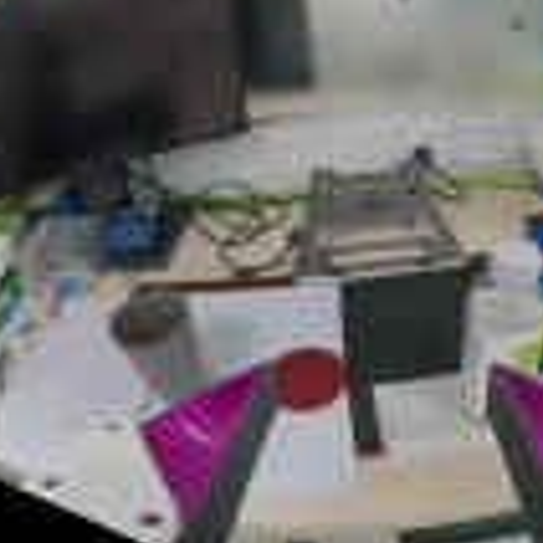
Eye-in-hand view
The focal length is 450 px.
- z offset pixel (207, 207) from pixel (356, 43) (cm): 17.3
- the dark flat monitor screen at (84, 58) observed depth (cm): 56.9
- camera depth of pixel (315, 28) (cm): 63.7
